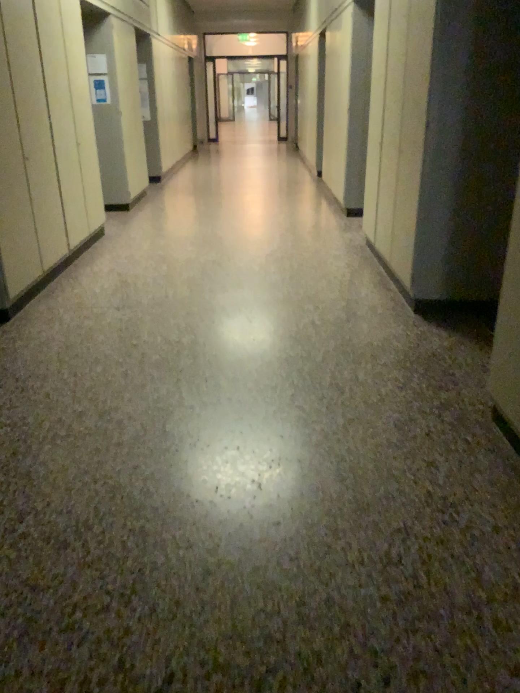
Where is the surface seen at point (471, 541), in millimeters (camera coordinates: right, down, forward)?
(692, 660, 1891)

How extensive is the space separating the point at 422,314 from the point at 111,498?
239cm

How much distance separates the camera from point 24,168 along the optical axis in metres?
3.90

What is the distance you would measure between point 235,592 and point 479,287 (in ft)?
8.90

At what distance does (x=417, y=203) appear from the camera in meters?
3.54

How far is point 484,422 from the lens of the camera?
2568 mm

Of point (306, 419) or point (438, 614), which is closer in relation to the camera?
point (438, 614)

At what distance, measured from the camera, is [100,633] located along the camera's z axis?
5.20ft

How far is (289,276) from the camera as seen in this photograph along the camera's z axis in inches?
181

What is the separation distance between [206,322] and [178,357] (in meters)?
0.54

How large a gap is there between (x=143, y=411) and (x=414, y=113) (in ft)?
7.96

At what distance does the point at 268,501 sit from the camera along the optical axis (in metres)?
2.10

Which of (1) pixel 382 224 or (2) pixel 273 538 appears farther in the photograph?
(1) pixel 382 224

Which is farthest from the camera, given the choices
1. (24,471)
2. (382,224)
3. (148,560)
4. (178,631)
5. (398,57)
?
(382,224)

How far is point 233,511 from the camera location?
6.74 feet

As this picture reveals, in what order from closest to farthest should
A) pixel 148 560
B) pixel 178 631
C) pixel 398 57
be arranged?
pixel 178 631 < pixel 148 560 < pixel 398 57

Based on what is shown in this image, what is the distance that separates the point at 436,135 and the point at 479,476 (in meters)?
2.07

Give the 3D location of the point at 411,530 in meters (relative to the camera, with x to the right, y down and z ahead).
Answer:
(0.51, 0.64, 1.94)

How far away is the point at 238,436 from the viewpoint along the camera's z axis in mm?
2514

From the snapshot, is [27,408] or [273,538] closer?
[273,538]

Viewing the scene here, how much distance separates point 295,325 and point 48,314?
166 centimetres

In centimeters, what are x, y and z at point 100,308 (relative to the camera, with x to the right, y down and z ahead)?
(-109, -21, 398)

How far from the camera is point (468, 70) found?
3.24m
